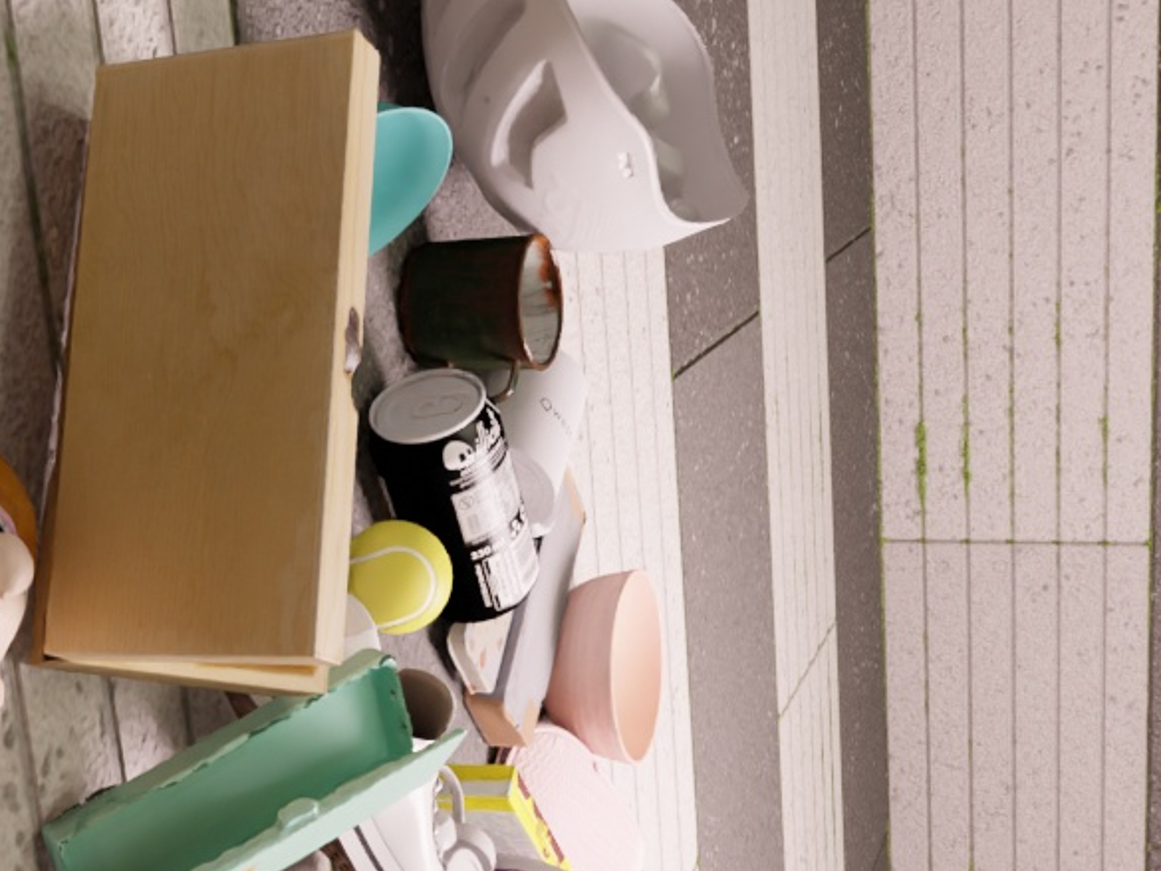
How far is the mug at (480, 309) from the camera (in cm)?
113.7
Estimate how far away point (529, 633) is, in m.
1.26
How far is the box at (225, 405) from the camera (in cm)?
76.2
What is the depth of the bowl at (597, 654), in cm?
138.3
